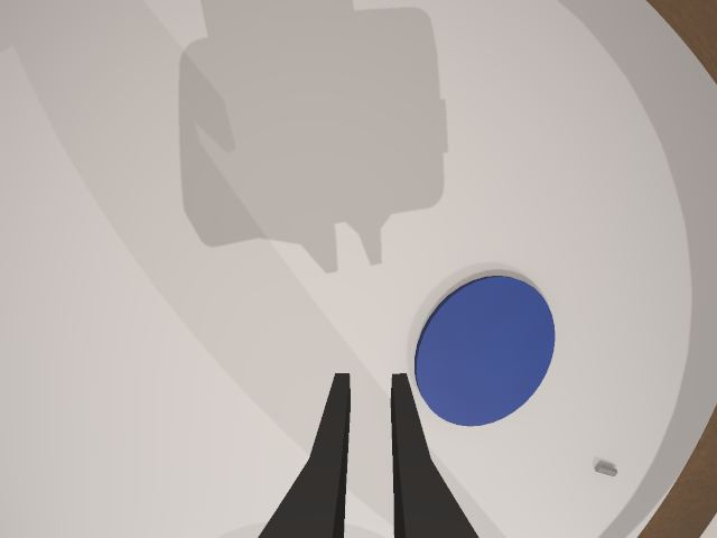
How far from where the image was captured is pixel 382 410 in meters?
0.182

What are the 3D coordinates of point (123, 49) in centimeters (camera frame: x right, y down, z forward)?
(-11.8, -11.0, 13.5)

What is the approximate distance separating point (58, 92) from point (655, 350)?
1.397ft

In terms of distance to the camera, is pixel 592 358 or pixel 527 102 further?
pixel 592 358

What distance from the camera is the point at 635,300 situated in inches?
8.00

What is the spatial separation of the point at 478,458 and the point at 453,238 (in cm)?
13.7

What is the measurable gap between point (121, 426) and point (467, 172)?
22.8cm

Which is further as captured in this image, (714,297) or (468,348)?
(714,297)

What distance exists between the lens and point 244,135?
6.02 inches

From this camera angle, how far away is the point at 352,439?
182 mm

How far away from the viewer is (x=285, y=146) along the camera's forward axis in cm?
15.7

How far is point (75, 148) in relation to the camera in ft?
0.455

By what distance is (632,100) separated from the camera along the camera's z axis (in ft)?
0.601

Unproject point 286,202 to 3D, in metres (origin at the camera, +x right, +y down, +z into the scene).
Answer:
(-0.032, -0.030, 0.160)

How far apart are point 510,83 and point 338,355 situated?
0.168 metres

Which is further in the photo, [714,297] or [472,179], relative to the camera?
[714,297]

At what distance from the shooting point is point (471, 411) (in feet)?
0.611
